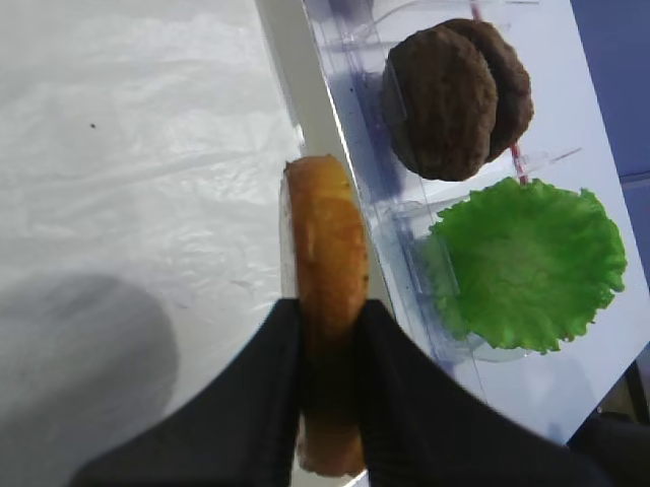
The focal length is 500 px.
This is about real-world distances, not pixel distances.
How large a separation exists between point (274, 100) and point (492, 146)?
0.13 meters

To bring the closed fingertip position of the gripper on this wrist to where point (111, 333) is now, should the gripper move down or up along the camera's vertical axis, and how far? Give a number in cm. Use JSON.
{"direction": "down", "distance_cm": 2.1}

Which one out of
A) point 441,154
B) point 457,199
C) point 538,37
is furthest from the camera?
point 538,37

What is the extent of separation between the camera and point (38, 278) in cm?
20.2

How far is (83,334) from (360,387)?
0.490 feet

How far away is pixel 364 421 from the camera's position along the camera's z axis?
0.10 meters

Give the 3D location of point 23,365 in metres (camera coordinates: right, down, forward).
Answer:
(-0.117, 0.056, 0.194)

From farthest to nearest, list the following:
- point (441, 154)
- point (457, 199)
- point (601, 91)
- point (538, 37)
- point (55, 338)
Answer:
1. point (601, 91)
2. point (538, 37)
3. point (457, 199)
4. point (441, 154)
5. point (55, 338)

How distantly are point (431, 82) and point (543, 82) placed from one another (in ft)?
0.86

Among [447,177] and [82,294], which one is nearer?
[82,294]

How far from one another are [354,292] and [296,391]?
0.02 metres

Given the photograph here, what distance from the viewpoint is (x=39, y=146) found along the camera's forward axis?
8.23 inches

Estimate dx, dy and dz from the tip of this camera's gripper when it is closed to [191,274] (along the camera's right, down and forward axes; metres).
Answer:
(-0.066, -0.002, 0.120)

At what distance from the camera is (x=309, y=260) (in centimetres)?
10.9

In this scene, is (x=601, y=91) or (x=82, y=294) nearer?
(x=82, y=294)

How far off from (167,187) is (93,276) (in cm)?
5.3

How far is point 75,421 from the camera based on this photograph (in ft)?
0.66

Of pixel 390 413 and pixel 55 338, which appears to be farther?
pixel 55 338

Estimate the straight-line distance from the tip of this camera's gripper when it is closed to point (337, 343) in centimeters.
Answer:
1.4

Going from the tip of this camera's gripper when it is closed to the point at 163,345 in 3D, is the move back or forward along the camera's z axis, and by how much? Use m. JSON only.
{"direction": "forward", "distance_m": 0.107}

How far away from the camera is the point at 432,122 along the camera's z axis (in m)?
0.30

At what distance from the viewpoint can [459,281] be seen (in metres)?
0.33

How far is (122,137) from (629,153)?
585 mm

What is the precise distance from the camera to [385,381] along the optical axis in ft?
0.26

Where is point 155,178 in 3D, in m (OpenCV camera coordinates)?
(-0.081, -0.020, 0.237)

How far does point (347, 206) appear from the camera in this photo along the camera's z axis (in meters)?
0.12

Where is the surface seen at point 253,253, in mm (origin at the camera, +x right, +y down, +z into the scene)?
(-39, 17, 263)
